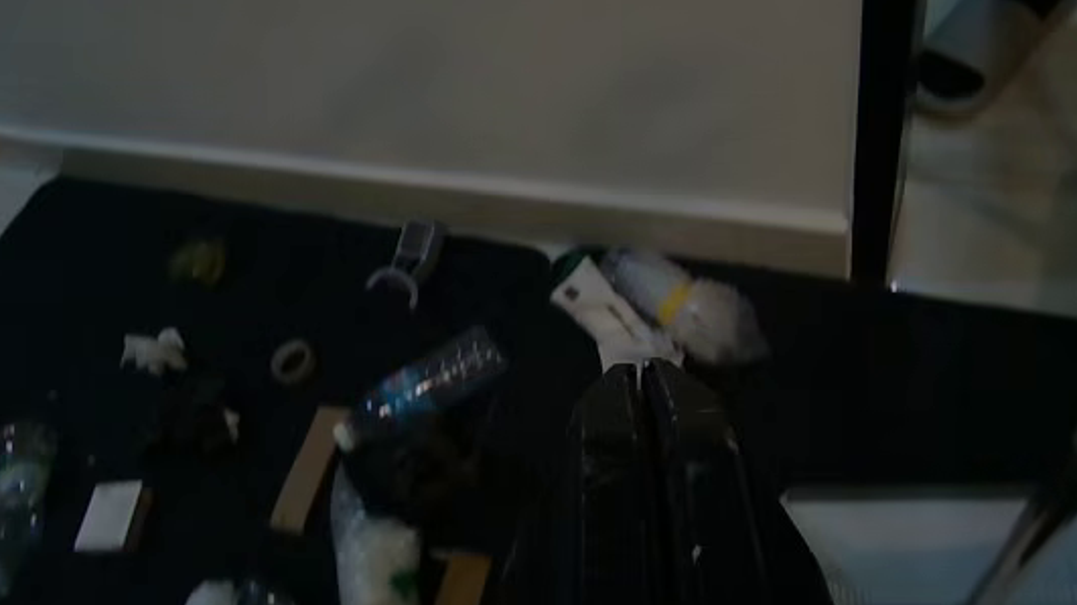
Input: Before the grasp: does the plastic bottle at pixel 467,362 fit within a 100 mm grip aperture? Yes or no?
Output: yes
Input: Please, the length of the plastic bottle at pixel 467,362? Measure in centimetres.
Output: Estimated 17.5 cm.
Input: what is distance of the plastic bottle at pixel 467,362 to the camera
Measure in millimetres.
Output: I'd estimate 796 mm.
